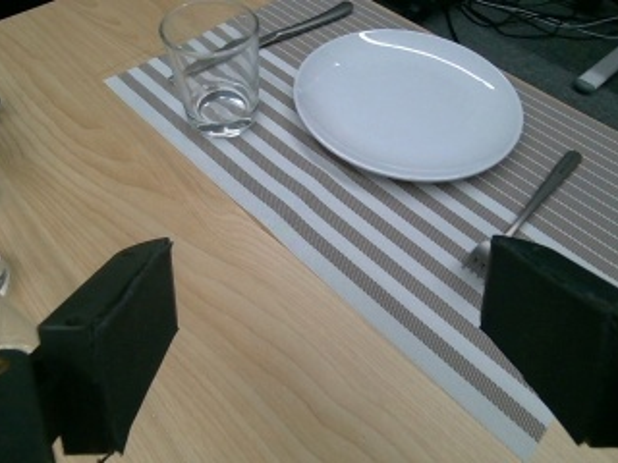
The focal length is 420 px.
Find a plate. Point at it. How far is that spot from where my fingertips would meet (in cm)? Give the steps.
Where the fingertips would meet: at (327, 255), depth ≈ 11.2 cm
Plate: at (408, 101), depth ≈ 38.9 cm
Forward = object depth − fingertip depth = 38.9 − 11.2 = 27.7 cm
Right of the fingertips ≈ 9.7 cm
Down from the fingertips ≈ -12.7 cm
Distance = √(forward² + right² + down²) = √(27.7² + 9.7² + (-12.7)²) = 32.0 cm
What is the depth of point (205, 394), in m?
0.247
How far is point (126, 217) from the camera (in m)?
0.314
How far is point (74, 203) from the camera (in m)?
0.320
